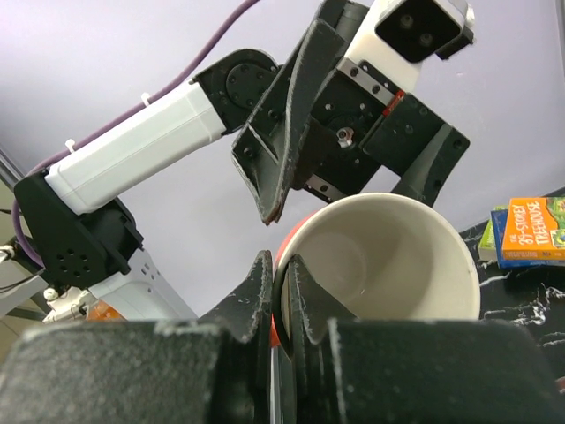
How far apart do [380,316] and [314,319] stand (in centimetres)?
10.2

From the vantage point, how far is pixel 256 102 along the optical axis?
297mm

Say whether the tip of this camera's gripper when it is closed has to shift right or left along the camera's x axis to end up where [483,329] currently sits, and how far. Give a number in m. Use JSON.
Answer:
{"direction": "right", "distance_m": 0.021}

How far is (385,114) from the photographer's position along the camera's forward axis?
245mm

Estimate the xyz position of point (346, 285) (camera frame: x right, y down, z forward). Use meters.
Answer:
(0.032, 0.037, 0.182)

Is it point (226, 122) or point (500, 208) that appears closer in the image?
point (226, 122)

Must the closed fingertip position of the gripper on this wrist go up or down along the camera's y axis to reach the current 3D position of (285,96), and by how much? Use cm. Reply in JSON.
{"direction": "up", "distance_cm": 9.5}

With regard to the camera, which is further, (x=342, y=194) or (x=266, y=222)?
(x=342, y=194)

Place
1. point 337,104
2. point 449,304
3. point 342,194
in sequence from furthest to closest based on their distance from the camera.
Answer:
point 342,194 → point 337,104 → point 449,304

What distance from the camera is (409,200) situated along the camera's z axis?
0.13 metres

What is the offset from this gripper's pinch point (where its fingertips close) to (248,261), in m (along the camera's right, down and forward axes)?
(-0.082, 0.084, 0.629)

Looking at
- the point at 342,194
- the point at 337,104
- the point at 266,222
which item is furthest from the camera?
the point at 342,194

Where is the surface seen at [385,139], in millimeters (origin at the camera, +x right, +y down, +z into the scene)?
(71, -55, 247)

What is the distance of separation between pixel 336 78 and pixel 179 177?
510mm

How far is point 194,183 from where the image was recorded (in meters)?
0.69

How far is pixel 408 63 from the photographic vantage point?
0.782 ft

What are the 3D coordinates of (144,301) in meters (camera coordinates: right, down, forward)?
(-0.163, 0.098, 0.395)

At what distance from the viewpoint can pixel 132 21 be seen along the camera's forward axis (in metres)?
0.58

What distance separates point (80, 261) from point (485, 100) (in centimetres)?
71.2

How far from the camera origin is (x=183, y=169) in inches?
26.69

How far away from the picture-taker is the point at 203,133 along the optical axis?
0.32m

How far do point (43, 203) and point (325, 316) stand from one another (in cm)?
33.9

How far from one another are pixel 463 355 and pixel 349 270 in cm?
15.1

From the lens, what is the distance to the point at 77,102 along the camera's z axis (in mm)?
626

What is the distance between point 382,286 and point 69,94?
26.67 inches

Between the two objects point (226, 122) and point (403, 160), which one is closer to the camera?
point (403, 160)

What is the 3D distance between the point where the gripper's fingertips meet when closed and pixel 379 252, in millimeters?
52
